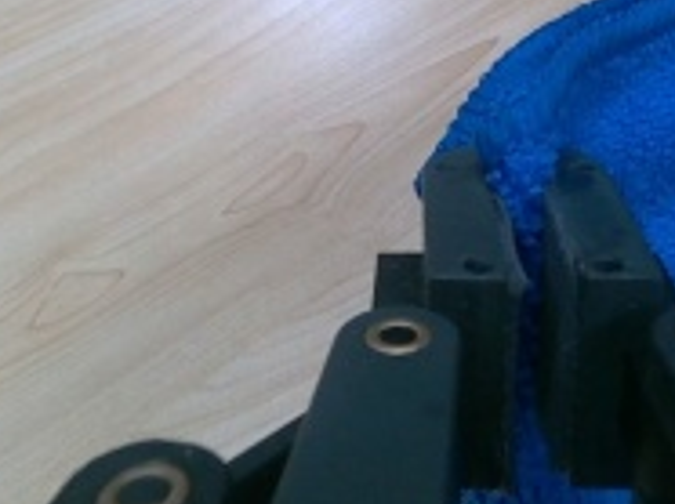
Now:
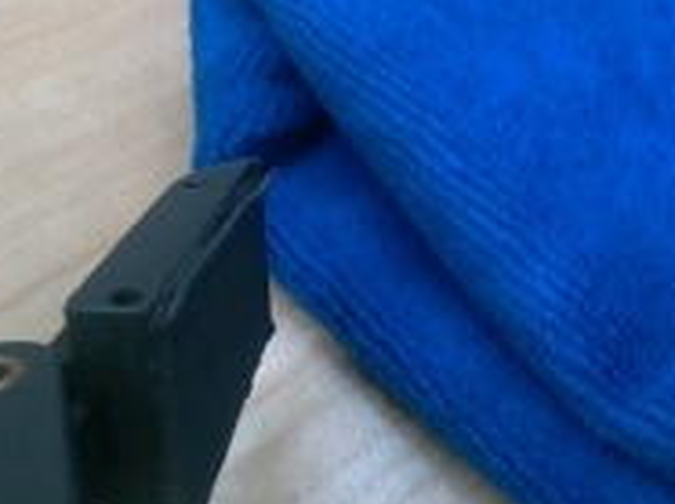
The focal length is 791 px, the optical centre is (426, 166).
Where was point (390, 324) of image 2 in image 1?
out of view
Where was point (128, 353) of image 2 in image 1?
on the gripper
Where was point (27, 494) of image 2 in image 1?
on the gripper
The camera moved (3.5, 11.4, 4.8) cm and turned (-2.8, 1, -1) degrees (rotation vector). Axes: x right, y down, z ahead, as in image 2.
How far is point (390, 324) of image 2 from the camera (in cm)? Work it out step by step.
In image 1: out of view, so can't triangulate
Depth by eye ≈ 12.0 cm
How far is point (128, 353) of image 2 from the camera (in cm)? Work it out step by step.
In image 1: it moves with the camera, so can't triangulate
Depth by eye ≈ 6.6 cm
